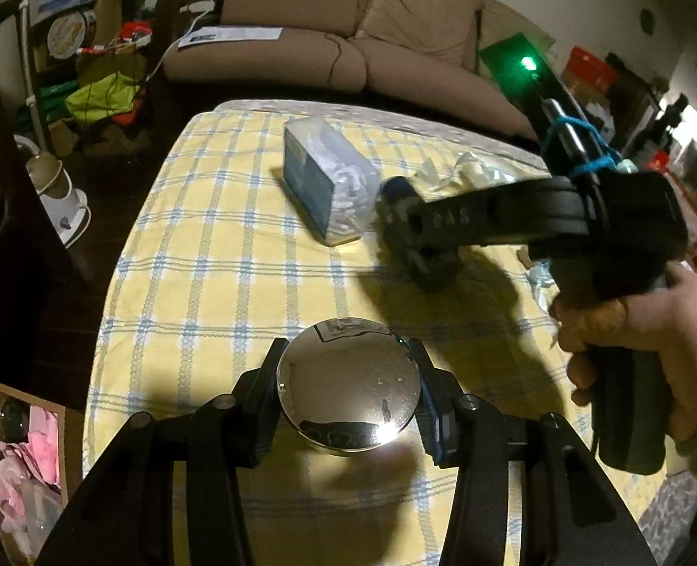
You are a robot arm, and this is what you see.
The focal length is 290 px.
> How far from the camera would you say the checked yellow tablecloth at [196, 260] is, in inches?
6.6 inches
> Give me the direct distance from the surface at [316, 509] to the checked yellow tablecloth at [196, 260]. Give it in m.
0.156 meters
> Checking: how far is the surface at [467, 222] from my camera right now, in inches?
4.0 inches
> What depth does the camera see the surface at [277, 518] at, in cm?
9.9 centimeters
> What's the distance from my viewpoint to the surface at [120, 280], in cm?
14.4 centimeters
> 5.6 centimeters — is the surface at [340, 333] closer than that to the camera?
No
